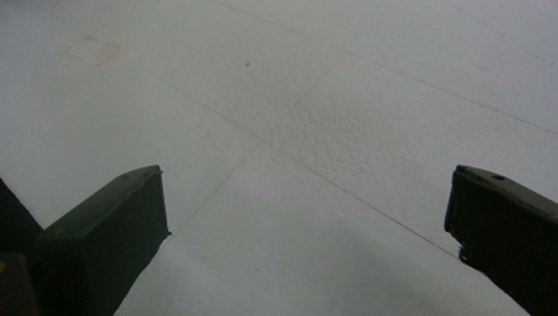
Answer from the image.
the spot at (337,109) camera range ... 18 cm
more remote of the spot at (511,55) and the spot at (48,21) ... the spot at (48,21)
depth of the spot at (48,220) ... 15 cm
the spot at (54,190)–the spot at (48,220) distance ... 2 cm
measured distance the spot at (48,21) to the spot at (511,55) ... 37 cm
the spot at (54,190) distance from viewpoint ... 16 cm
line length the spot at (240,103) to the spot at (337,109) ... 6 cm
